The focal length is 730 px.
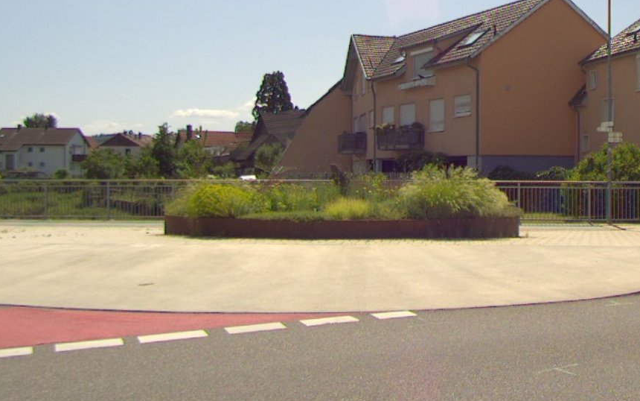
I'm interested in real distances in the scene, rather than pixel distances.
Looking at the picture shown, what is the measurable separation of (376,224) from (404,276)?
3900 mm

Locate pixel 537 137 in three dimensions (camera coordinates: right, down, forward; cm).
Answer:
(1051, -290, 3415)

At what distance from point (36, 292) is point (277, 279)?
2.56 meters

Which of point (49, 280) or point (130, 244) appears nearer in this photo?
point (49, 280)

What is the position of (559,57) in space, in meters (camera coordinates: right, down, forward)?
(11.62, -6.65, 34.11)

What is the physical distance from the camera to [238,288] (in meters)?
8.48

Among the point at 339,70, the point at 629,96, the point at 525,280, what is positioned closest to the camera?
the point at 525,280

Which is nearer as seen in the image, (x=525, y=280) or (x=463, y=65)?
(x=525, y=280)

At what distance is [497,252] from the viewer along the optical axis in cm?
1093

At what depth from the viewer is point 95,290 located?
879 cm

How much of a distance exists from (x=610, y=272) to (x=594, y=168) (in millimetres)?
15855

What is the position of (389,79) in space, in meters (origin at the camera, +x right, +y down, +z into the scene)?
(3.97, -6.57, 41.09)

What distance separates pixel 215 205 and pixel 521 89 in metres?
23.5

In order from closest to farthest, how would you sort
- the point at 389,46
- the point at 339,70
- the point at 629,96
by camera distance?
the point at 629,96, the point at 389,46, the point at 339,70

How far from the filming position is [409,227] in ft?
43.4

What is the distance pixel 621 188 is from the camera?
2321 cm

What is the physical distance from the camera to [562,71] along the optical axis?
3416 cm

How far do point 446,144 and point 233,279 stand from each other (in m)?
28.2

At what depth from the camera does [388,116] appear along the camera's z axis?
41.4m

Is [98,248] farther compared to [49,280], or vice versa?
[98,248]

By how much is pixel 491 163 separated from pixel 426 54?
309 inches

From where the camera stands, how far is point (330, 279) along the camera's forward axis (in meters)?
9.10

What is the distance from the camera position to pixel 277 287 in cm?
856
